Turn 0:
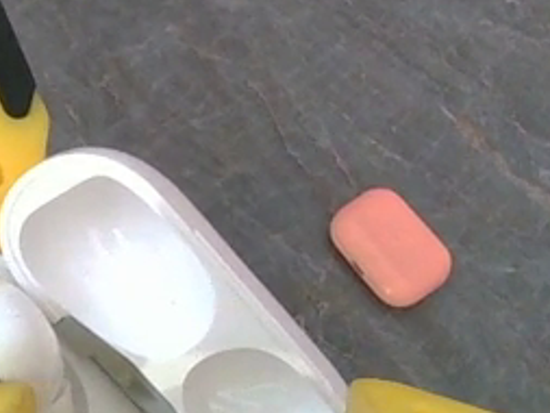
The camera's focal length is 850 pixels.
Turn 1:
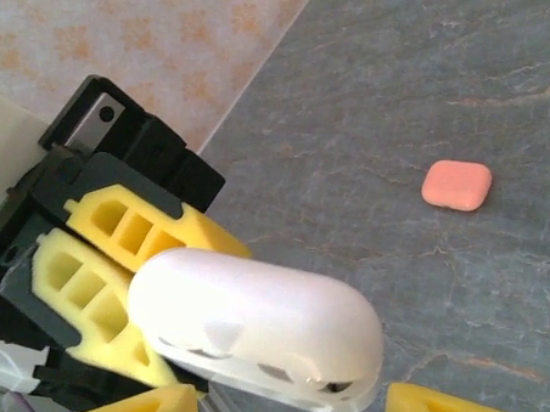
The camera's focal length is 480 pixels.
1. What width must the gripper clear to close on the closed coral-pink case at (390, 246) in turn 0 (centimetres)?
6.0 centimetres.
